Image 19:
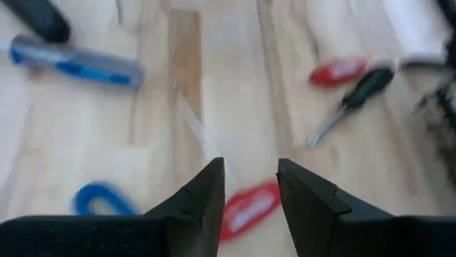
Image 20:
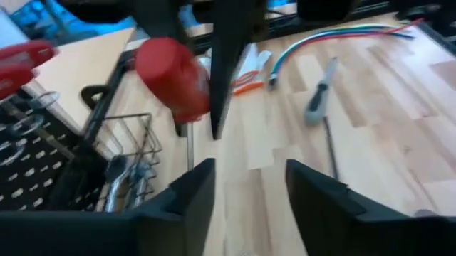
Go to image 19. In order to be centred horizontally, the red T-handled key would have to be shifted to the left.
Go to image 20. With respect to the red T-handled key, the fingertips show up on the right side of the frame.
